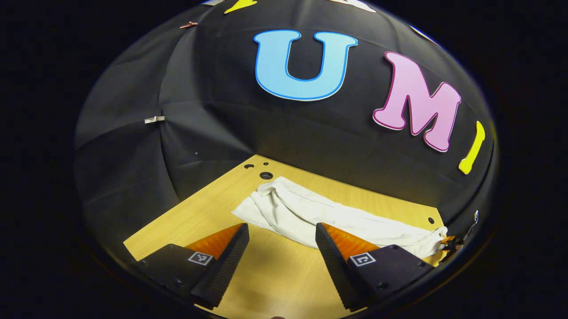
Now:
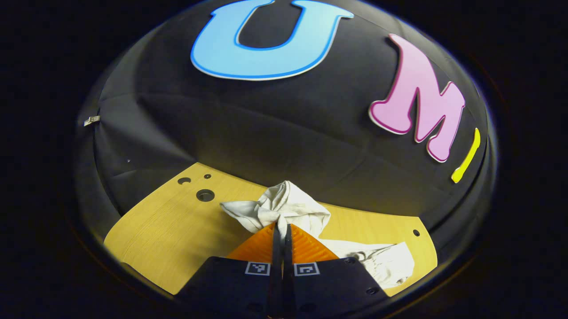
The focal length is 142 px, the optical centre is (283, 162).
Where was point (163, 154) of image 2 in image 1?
[228, 148]
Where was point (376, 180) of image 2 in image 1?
[387, 165]
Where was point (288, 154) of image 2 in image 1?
[325, 146]
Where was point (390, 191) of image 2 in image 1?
[401, 176]
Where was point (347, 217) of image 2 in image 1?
[369, 196]
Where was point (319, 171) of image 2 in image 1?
[346, 158]
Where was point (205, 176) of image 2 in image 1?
[264, 163]
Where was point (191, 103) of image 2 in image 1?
[257, 112]
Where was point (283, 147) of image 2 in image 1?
[321, 141]
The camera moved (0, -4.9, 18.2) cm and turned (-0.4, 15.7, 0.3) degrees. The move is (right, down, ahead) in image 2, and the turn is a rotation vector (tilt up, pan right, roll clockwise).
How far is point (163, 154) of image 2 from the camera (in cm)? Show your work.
In image 1: (228, 148)
Lens distortion: too large to triangulate
Depth ≈ 37.6 cm
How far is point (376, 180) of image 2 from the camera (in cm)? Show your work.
In image 1: (387, 165)
Lens distortion: too large to triangulate
Depth ≈ 33.3 cm
